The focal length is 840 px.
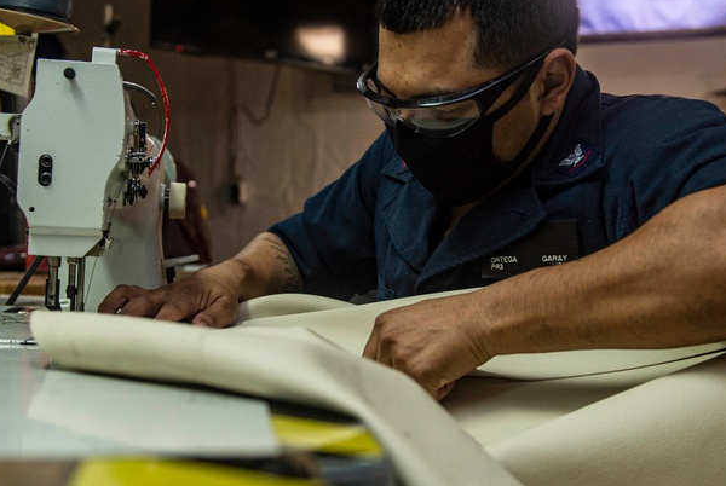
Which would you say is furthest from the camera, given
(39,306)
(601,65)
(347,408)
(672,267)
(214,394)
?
(601,65)

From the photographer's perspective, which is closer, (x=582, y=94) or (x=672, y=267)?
(x=672, y=267)

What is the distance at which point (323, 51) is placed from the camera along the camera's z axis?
4.78 m

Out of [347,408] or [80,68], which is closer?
[347,408]

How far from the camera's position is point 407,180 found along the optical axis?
1.51 metres

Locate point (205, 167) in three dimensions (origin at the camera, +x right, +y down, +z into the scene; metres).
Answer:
(-0.99, -0.47, 5.33)

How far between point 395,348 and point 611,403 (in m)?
0.24

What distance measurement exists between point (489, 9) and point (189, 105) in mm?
4343

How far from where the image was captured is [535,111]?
1251 millimetres

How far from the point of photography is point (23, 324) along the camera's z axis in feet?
3.89

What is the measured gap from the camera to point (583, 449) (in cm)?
67

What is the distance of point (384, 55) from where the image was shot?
127 centimetres

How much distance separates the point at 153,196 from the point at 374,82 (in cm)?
41

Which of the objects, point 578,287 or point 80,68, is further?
point 80,68

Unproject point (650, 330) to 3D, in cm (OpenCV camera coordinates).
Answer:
(28, 9, 81)

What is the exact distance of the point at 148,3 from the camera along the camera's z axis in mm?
5281

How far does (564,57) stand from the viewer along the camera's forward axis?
1.26m

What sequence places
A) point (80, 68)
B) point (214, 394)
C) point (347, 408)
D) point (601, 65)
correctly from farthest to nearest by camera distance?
point (601, 65), point (80, 68), point (214, 394), point (347, 408)

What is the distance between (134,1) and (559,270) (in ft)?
16.2

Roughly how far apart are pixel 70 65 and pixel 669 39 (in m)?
4.25

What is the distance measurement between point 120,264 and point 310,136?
3.98 metres

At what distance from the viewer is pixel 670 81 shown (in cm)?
486

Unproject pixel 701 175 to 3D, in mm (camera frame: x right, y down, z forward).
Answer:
(372, -74, 923)
